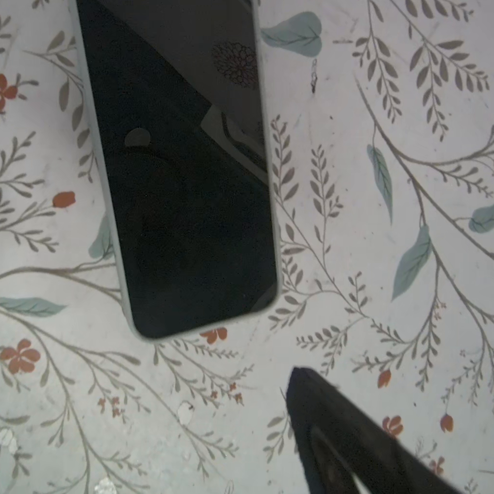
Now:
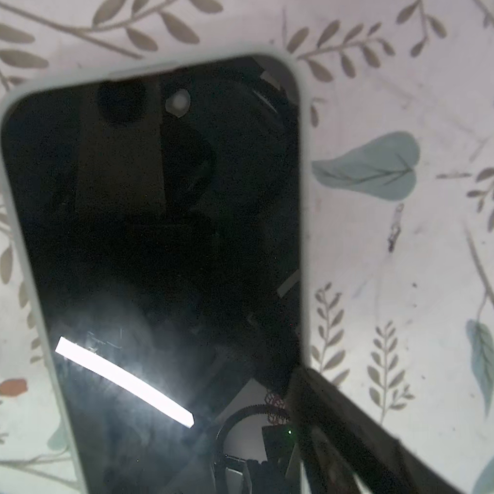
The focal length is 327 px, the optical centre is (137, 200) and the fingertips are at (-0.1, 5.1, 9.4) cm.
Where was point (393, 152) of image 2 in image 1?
[306, 24]
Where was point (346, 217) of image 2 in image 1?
[283, 67]
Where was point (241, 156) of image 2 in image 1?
[219, 19]
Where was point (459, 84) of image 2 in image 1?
out of view
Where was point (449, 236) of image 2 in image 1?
[346, 82]
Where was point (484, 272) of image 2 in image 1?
[371, 110]
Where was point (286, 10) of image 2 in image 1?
out of view
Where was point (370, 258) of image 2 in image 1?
[301, 97]
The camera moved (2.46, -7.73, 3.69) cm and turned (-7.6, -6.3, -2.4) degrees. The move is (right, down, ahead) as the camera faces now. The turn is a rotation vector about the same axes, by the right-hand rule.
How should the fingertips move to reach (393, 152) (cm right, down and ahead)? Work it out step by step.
Same point in image 1: (306, 24)
Lens distortion: small
With the camera's turn undone = (306, 24) rotated by (7.6, 6.3, 2.4) degrees = (382, -43)
Disparity in y = -43 - 152 = -195 px
Pixels from centre = -43 - 200 = -243 px
Depth = (focal length · move down - pixels from centre · move ahead) / disparity = (327 · (-7.73) - (-243) · 3.69) / (-195) = (-2527.71 - (-896.67)) / (-195) = -1631.04 / (-195) = 8.4 cm
Right of the camera = (x - centre x) · depth / focal length = (393 - 137) · 8.4 / 327 = 6.6 cm
Down from the camera = (y - centre y) · depth / focal length = (152 - 200) · 8.4 / 327 = -1.2 cm
Offset = (right, down, depth) - fingertips = (6.6, -1.2, 8.4) - (-0.1, 5.1, 9.4) = (6.7, -6.3, -1.0) cm
Would the fingertips close on that exact spot? no
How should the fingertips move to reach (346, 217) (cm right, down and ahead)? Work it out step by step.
Same point in image 1: (283, 67)
Lens distortion: small
With the camera's turn undone = (283, 67) rotated by (7.6, 6.3, 2.4) degrees = (348, 11)
Disparity in y = 11 - 217 = -206 px
Pixels from centre = 11 - 200 = -189 px
Depth = (focal length · move down - pixels from centre · move ahead) / disparity = (327 · (-7.73) - (-189) · 3.69) / (-206) = (-2527.71 - (-697.41)) / (-206) = -1830.3 / (-206) = 8.9 cm
Right of the camera = (x - centre x) · depth / focal length = (346 - 137) · 8.9 / 327 = 5.7 cm
Down from the camera = (y - centre y) · depth / focal length = (217 - 200) · 8.9 / 327 = 0.5 cm
Offset = (right, down, depth) - fingertips = (5.7, 0.5, 8.9) - (-0.1, 5.1, 9.4) = (5.8, -4.6, -0.5) cm
Would the fingertips close on that exact spot? no
